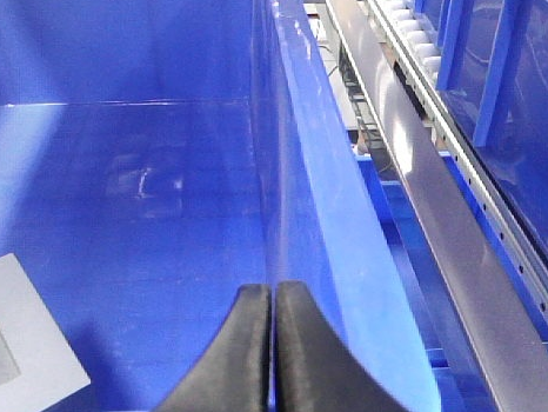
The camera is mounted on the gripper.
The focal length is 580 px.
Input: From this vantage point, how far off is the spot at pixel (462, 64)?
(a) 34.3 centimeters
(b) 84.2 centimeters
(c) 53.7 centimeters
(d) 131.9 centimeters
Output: c
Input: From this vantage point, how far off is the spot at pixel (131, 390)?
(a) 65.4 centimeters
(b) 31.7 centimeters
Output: b
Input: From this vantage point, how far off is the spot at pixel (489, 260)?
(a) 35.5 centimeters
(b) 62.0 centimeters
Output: a
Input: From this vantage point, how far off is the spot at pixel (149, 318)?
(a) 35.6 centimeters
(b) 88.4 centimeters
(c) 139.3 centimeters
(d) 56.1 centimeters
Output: a
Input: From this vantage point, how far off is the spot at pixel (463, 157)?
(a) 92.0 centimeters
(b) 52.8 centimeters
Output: b
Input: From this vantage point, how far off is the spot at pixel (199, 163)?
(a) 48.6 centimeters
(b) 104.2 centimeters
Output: a
